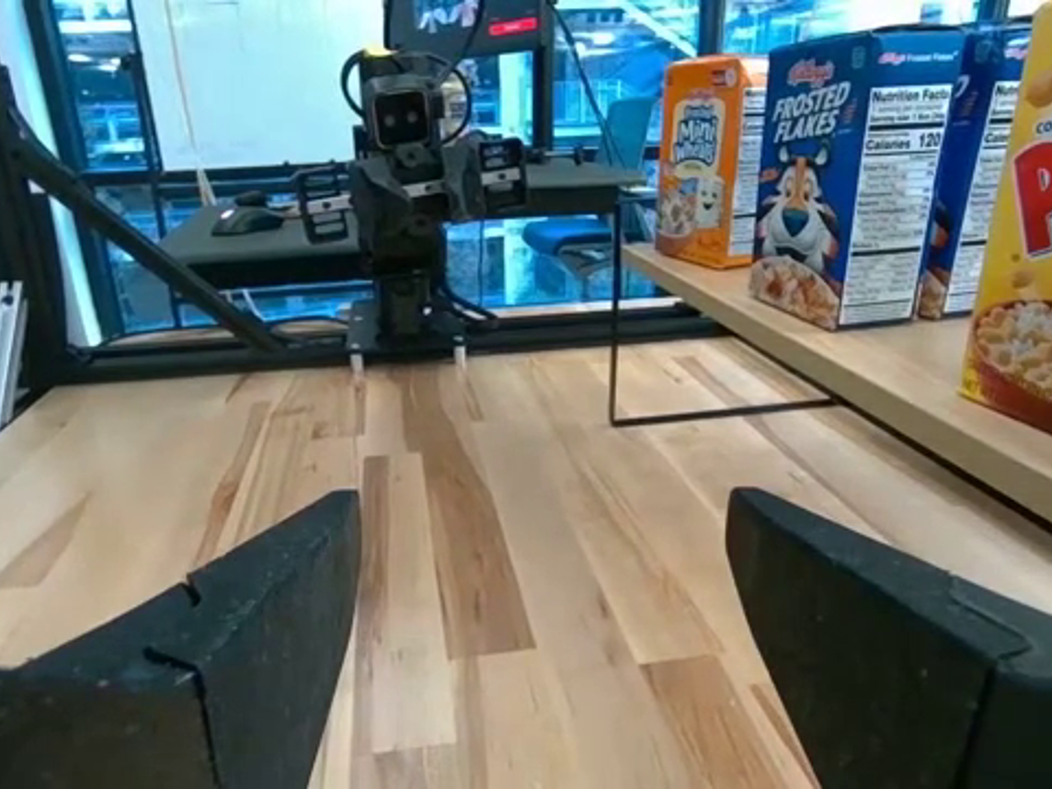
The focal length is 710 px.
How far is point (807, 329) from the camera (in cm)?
32.2
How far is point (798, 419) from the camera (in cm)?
58.7
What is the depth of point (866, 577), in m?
0.074
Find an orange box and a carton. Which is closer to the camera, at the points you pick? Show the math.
Orange box: at (713, 141), depth ≈ 43.3 cm
Carton: at (993, 47), depth ≈ 28.5 cm
Comparison: 28.5 < 43.3
Answer: carton
